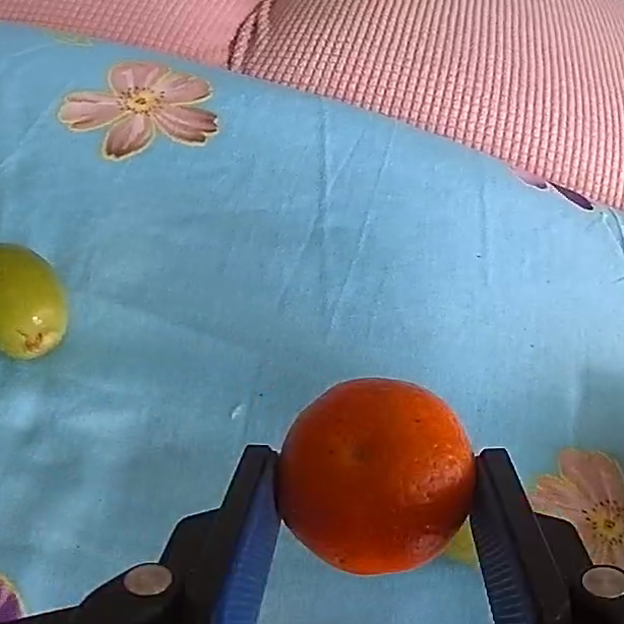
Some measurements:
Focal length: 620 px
* **the small orange @ (377, 464) real width:** 1.4 in
* **the green fruit vs the small orange @ (377, 464) nearer camera:** the small orange
